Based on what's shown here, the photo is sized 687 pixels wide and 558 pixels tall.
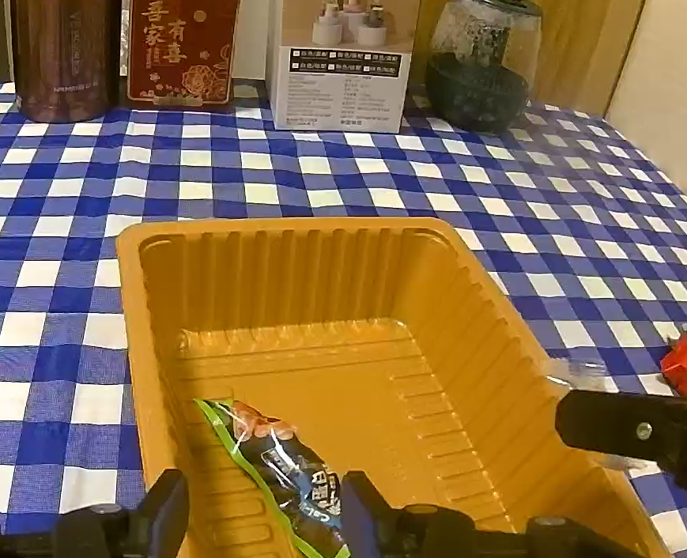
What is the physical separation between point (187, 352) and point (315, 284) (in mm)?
89

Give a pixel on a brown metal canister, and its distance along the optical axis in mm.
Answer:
(66, 26), 477 mm

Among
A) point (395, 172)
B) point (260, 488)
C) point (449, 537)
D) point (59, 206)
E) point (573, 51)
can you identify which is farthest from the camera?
point (573, 51)

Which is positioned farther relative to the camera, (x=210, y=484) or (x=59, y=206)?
(x=59, y=206)

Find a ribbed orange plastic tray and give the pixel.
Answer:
(156, 283)

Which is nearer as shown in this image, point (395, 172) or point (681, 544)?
point (681, 544)

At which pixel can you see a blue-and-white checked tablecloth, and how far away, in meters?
(30, 251), 0.375 meters

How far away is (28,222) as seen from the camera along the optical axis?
40.0 centimetres

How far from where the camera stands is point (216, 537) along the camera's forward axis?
0.251m

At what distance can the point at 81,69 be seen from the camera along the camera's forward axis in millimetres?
509

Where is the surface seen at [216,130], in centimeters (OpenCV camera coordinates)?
(-12.2, -14.8, 56.1)

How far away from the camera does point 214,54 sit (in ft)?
1.805

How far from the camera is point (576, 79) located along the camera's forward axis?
784 mm

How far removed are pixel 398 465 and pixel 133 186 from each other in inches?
12.18

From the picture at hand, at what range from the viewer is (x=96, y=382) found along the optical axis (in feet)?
0.993

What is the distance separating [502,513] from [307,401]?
0.416ft

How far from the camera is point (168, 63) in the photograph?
544 millimetres

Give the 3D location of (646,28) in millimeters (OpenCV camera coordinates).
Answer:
(446, -368, 724)

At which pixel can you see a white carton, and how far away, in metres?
[342, 34], 0.533 metres

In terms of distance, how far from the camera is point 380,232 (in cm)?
37.0

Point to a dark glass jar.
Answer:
(485, 54)

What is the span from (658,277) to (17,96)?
0.658 m
